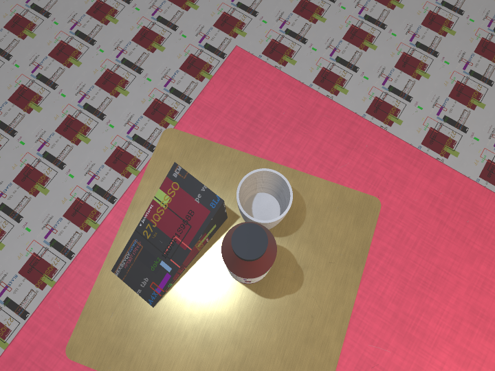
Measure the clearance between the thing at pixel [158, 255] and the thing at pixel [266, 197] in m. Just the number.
0.013
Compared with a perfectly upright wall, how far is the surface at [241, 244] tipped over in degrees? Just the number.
90
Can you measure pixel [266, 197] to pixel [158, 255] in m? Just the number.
0.144
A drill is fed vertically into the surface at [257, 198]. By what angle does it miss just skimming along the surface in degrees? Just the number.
90
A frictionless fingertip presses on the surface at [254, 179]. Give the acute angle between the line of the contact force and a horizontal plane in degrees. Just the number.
3
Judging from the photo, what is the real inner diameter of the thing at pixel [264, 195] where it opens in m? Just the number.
0.054
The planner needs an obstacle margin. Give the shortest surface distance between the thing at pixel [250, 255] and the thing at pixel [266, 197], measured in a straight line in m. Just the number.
0.008
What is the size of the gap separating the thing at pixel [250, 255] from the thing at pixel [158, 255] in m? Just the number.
0.027
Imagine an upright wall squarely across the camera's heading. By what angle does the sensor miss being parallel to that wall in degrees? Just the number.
74
